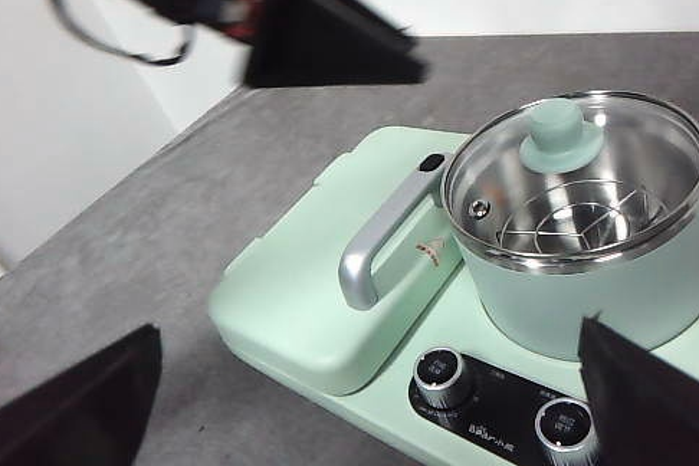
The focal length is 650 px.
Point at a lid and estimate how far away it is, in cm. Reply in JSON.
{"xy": [580, 181], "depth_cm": 38.1}
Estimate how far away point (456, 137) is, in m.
0.566
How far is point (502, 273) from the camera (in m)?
0.374
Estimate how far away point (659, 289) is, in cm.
35.6
